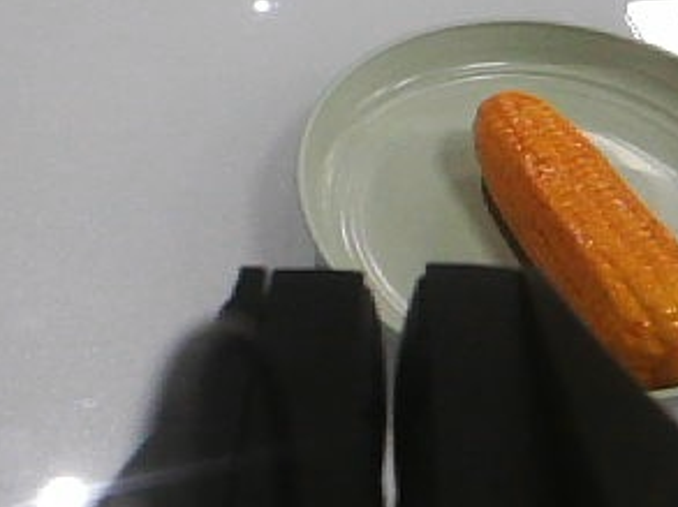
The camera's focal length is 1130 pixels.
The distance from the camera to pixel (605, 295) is 14.5 inches.
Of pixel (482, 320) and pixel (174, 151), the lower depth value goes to pixel (482, 320).
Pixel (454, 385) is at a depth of 3.8 inches.
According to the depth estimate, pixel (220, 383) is 3.8 inches from the camera.
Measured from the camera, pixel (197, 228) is 17.0 inches away.
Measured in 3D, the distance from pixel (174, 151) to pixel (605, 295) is 7.3 inches.
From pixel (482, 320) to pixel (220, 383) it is 1.0 inches.
